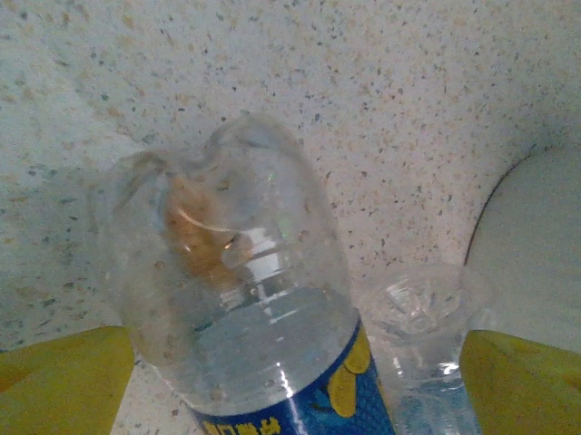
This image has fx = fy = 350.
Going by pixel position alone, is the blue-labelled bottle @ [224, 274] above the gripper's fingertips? Yes.
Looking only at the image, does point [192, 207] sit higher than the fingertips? Yes.
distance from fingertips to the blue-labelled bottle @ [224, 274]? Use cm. Something like 2.7 cm.
